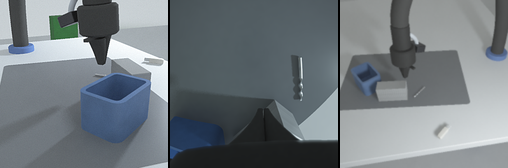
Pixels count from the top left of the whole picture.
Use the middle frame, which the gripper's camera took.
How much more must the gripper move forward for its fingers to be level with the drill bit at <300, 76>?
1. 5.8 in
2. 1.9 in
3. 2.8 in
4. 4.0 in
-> 2. 1.9 in
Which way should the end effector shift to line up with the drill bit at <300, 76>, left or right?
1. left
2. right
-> 2. right
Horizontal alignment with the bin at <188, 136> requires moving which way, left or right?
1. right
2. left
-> 2. left
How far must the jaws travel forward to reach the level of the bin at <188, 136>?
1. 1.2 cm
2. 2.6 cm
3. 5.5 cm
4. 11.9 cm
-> 1. 1.2 cm
